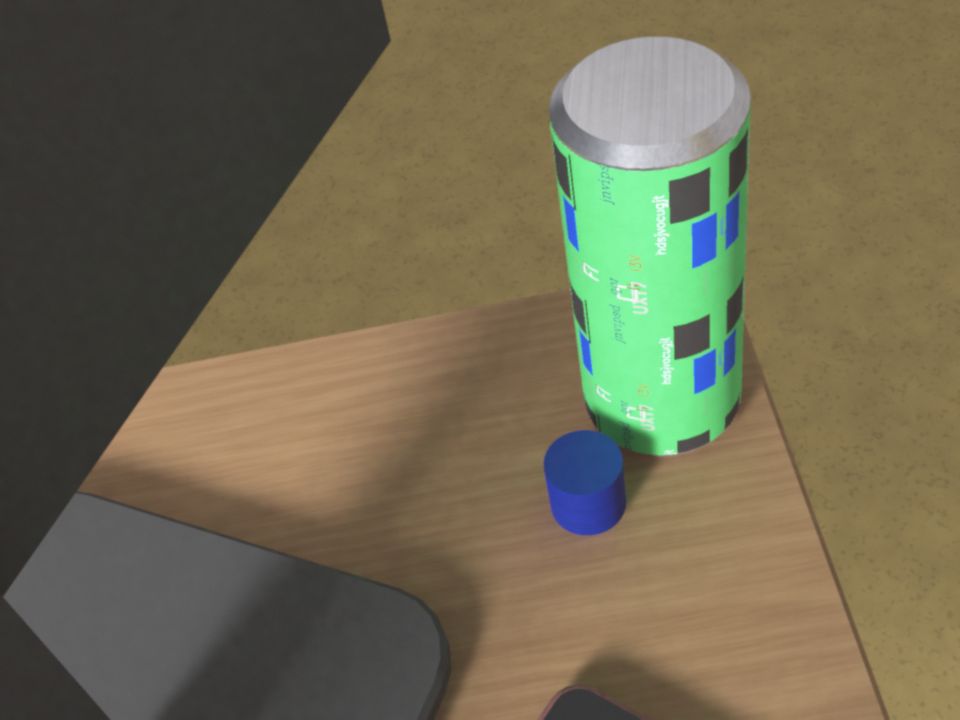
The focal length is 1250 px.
**Question:** Which one is closer to the lens, the cylinder near x=585, y=482 or the can near x=655, y=237, in this image?
**Answer:** The can

**Question:** Depth of pixel x=640, y=278 from the viewer?
**Answer:** ~34.6 cm

**Question:** Looking at this photo, what's the depth of pixel x=549, y=164?
**Answer:** ~188.0 cm

**Question:** what depth is pixel x=70, y=652 at
**Answer:** ~38.7 cm

**Question:** Which is at a greater distance from the camera, pixel x=856, y=341 or pixel x=147, y=409?
**Answer:** Pixel x=856, y=341

